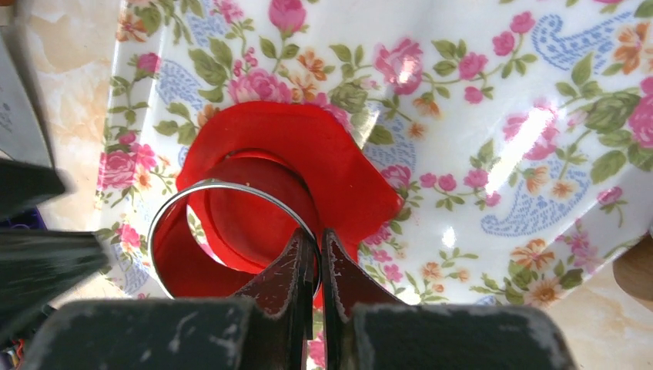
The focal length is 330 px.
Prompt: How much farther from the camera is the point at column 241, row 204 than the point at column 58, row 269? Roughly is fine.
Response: 0.06 meters.

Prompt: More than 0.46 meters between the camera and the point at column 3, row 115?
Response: No.

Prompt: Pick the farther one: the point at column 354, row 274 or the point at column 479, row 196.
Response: The point at column 479, row 196.

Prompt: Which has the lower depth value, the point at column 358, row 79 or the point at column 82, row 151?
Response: The point at column 358, row 79.

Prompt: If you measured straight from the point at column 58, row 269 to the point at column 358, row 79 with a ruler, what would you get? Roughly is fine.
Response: 0.12 meters.

